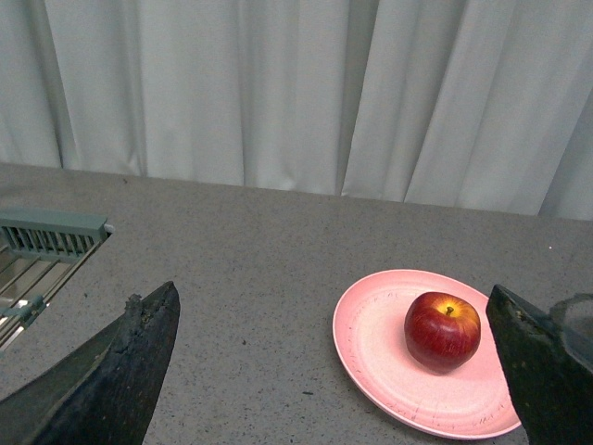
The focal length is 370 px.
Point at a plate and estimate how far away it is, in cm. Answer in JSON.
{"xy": [379, 352], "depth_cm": 42.6}
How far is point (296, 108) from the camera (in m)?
0.664
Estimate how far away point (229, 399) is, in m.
0.373
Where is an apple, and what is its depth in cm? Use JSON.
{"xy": [441, 330], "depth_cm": 37.4}
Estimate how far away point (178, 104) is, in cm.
68.1
